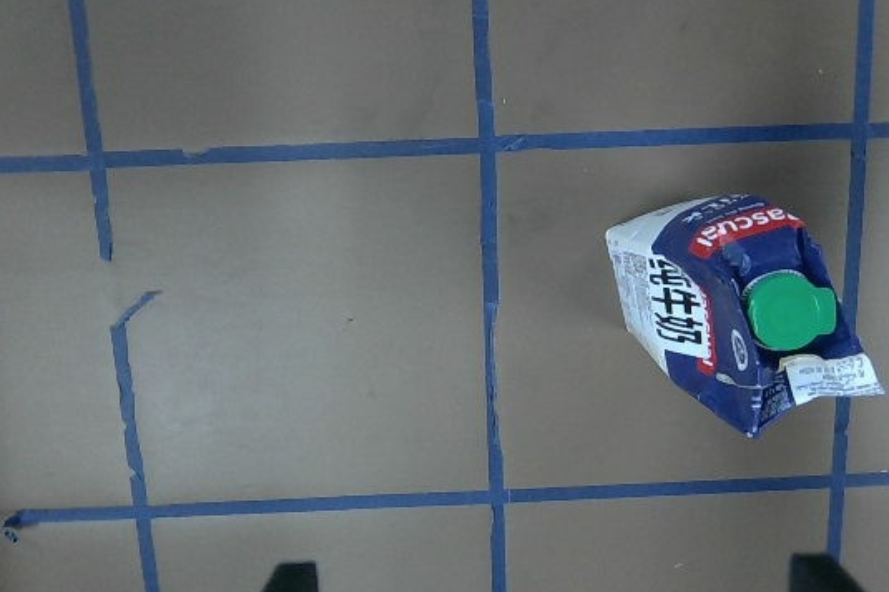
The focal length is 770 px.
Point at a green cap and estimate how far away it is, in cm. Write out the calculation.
Location: (790, 311)
Opposite edges: (746, 310), (834, 310)
Span in pixels = 834 - 746 = 88 px
Real span ≈ 3.5 cm
Distance = focal length * real span / span in pixels = 770 * 3.5 / 88 = 30.6 cm
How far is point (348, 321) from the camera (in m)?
0.505
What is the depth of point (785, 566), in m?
0.548
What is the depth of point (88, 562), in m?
0.535
